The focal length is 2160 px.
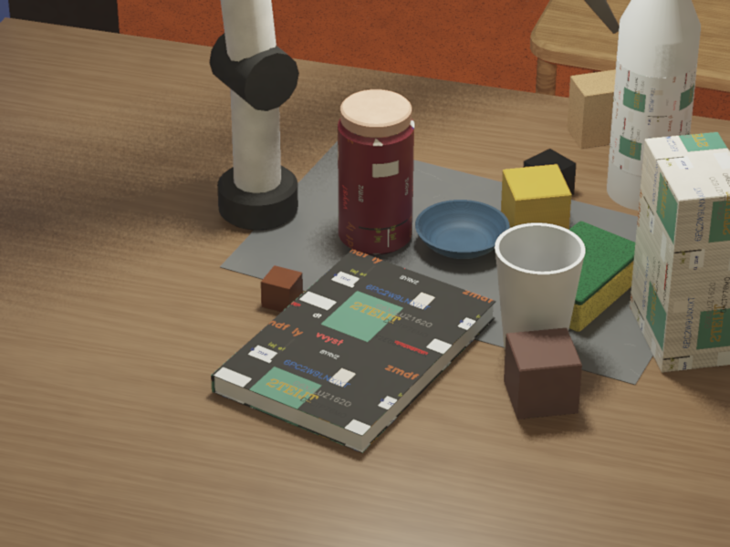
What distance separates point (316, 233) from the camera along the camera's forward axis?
6.786 ft

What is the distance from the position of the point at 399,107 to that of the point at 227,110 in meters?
0.331

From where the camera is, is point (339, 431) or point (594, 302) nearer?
point (339, 431)

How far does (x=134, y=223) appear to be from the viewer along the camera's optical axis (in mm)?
2084

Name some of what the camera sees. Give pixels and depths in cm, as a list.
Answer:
- bowl (461,228): 206.9 cm
- cube (536,196): 202.4 cm

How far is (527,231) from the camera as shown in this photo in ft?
6.210

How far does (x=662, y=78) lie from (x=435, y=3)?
205.5 centimetres

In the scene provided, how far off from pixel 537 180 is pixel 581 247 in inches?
7.76

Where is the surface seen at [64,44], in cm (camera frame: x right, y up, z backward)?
(-33.1, 25.3, -237.5)

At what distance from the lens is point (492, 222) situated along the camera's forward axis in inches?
81.15

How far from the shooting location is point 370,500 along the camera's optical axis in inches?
69.05

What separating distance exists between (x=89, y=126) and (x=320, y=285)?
398 millimetres

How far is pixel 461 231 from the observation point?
6.777 feet

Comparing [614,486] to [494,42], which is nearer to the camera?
[614,486]

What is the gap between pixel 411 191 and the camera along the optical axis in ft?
6.621

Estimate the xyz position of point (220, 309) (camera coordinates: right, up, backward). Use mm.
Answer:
(-132, -33, -1969)

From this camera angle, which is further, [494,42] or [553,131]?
[494,42]

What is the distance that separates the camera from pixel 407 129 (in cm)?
197.8
